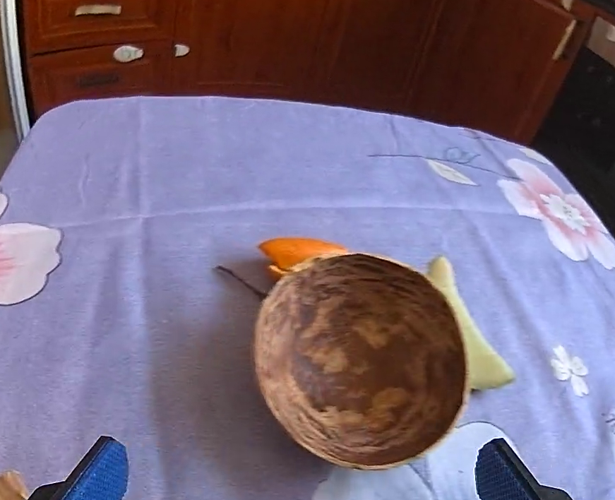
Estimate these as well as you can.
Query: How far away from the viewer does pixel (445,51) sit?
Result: Roughly 48.6 in
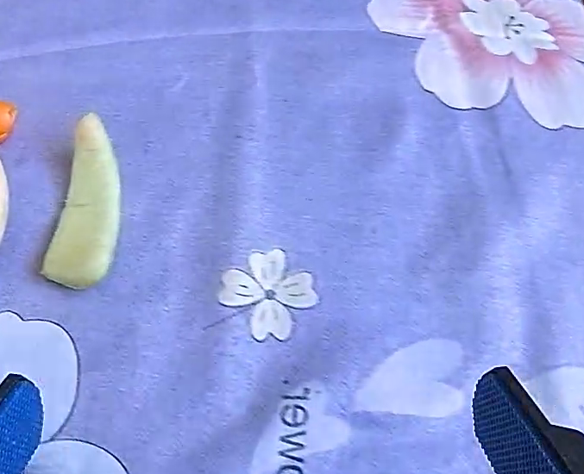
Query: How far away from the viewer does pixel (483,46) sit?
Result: Roughly 11.0 in
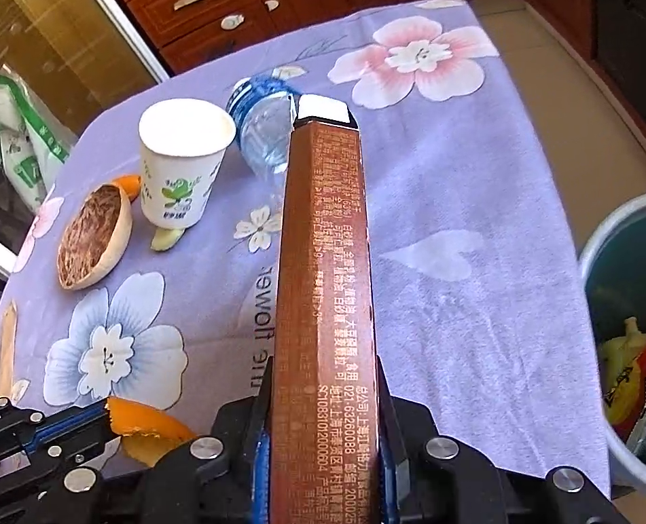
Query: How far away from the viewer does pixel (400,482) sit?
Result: Roughly 2.8 in
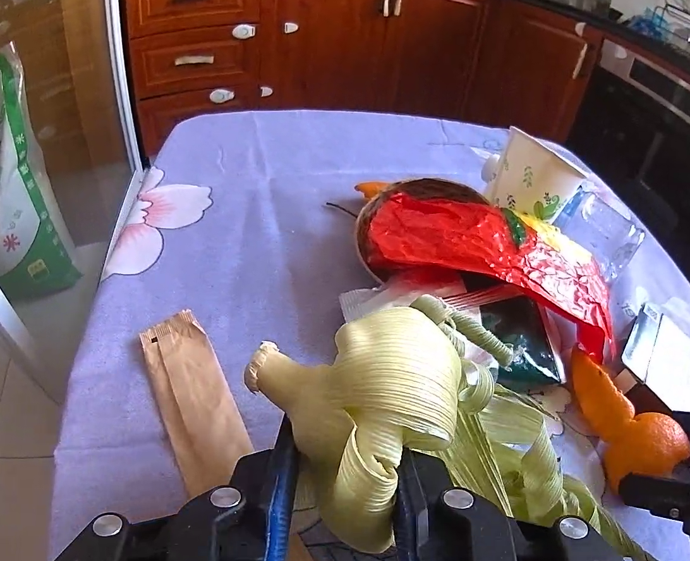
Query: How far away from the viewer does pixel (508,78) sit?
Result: Roughly 44.8 in
